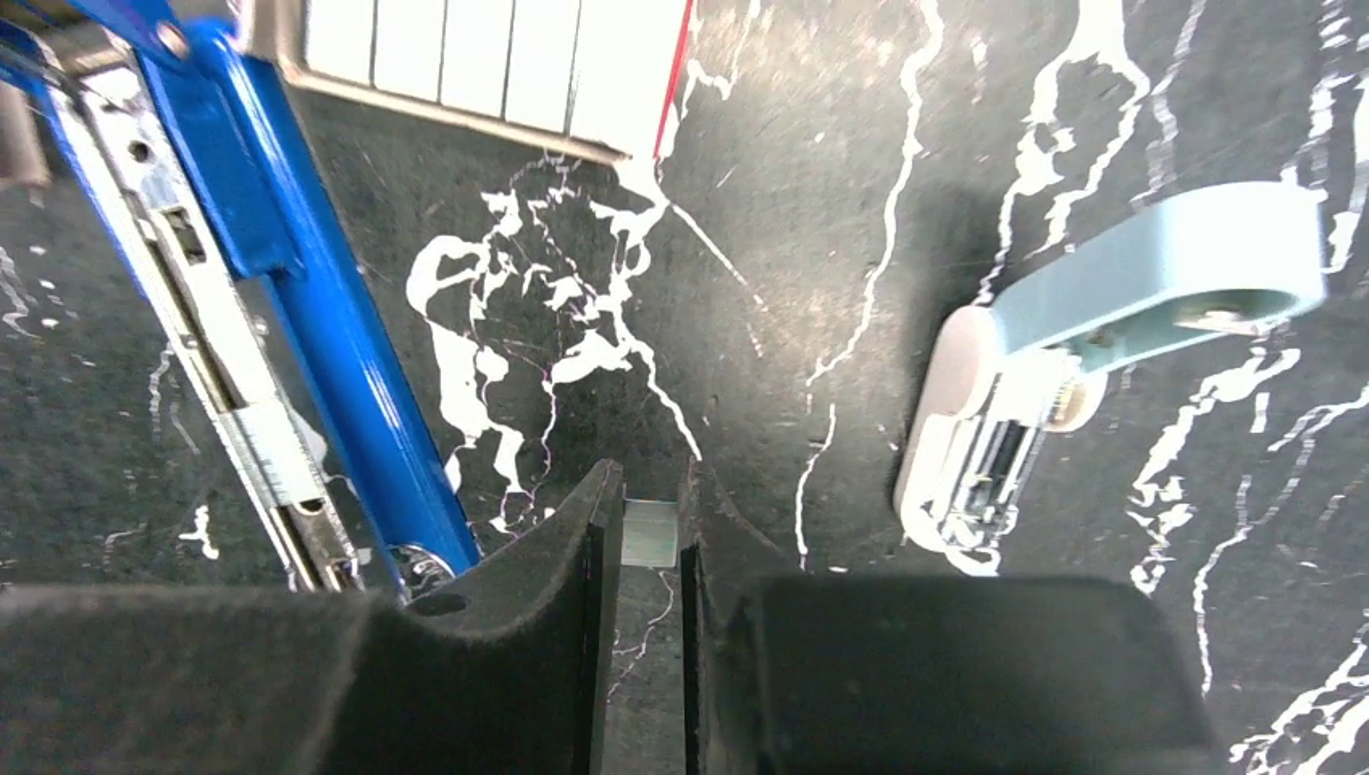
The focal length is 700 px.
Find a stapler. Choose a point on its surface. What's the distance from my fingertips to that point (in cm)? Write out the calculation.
Where the fingertips would meet: pixel (648, 477), depth ~ 14.9 cm
Stapler: pixel (1200, 270), depth ~ 9.8 cm
Ahead = object depth - fingertip depth = 9.8 - 14.9 = -5.1 cm
Right of the fingertips ~ 8.0 cm
Down from the fingertips ~ -3.5 cm
Total distance = sqrt(ahead**2 + right**2 + down**2) = sqrt((-5.1)**2 + 8.0**2 + (-3.5)**2) = 10.1 cm
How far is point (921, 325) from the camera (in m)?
0.168
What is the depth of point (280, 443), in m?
0.138
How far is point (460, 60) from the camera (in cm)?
13.7
